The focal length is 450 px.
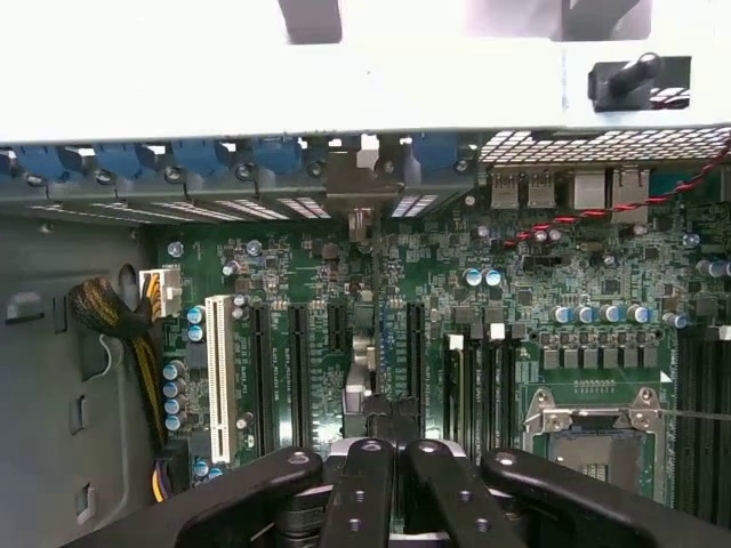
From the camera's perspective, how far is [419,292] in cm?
23.7

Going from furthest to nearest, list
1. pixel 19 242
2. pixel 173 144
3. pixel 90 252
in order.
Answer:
1. pixel 90 252
2. pixel 19 242
3. pixel 173 144

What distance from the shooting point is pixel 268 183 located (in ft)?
0.419

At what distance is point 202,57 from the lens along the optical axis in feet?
0.277

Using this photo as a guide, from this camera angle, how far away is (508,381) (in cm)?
23.6

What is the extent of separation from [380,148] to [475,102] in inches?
1.73

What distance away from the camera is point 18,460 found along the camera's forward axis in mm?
152

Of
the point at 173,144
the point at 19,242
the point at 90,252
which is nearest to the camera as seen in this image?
the point at 173,144

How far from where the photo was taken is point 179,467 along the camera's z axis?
0.232 meters

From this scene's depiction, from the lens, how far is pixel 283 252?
0.237 metres

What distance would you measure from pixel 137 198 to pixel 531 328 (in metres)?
0.194

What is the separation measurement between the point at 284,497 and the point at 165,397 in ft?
0.555

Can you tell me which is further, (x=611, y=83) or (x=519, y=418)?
(x=519, y=418)

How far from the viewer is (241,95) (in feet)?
0.279

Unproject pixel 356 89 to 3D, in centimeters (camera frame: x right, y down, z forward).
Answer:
(-0.1, -3.6, 8.5)

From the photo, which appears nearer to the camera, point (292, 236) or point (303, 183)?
point (303, 183)

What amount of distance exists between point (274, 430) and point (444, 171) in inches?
6.89

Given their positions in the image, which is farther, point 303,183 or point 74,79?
point 303,183

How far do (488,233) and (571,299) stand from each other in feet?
0.196

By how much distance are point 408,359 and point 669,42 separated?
0.179 m

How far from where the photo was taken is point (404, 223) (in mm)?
235

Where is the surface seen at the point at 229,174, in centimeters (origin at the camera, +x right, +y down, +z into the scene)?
(-3.8, -3.0, 12.7)

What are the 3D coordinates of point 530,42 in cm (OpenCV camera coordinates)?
(3.1, -4.5, 8.4)
